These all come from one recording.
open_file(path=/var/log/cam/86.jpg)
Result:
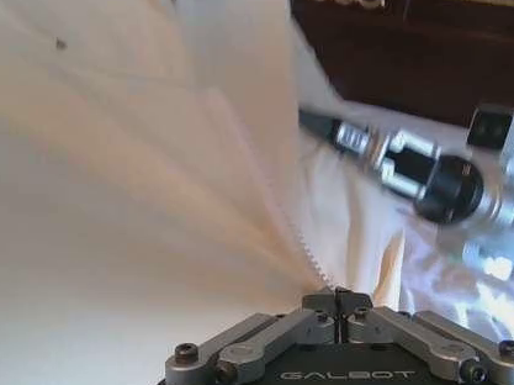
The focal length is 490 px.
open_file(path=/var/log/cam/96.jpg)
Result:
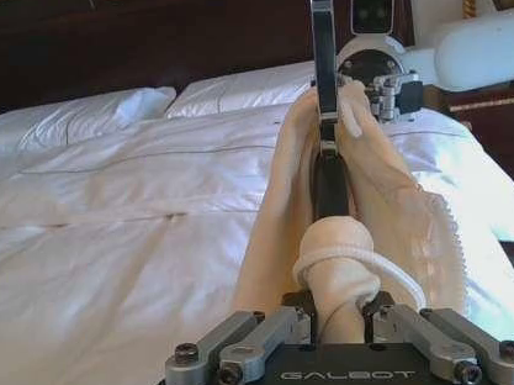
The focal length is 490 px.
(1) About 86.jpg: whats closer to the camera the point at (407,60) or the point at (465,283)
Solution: the point at (465,283)
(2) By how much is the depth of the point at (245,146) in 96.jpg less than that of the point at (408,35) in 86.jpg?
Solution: 0.65 metres
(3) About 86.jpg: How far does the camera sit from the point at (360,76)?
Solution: 1.88 metres
